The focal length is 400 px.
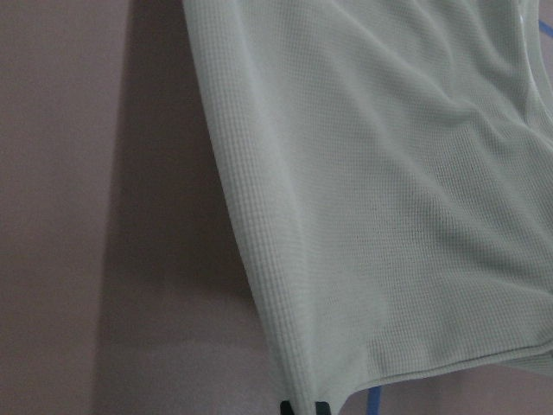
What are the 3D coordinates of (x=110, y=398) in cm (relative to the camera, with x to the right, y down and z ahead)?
(-9.3, 10.5, 22.5)

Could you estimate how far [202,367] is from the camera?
0.250 meters

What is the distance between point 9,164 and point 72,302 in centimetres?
7.9

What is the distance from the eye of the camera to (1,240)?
204 mm

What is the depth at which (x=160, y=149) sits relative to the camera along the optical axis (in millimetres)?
244

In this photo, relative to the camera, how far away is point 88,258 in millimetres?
223

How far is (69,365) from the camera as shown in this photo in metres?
0.216

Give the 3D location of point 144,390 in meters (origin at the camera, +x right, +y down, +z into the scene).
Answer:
(-0.077, 0.105, 0.234)

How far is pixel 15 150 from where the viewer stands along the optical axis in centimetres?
20.8

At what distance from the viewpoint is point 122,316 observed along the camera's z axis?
0.752 feet

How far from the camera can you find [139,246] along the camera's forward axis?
236mm

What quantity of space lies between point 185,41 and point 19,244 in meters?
0.152

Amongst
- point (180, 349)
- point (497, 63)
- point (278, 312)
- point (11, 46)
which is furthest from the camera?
point (497, 63)

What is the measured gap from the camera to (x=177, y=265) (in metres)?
0.245

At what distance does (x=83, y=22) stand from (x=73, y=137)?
0.065 m

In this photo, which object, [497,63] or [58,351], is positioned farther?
[497,63]

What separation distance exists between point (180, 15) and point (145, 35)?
0.027 meters

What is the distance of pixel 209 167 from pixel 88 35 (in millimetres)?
100

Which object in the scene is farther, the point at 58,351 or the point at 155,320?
the point at 155,320

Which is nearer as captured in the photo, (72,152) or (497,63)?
(72,152)

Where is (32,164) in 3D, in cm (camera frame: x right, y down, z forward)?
(-12.9, -2.4, 21.2)

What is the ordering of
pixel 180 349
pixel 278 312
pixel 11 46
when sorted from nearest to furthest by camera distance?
pixel 278 312, pixel 11 46, pixel 180 349

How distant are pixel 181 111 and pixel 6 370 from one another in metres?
0.170
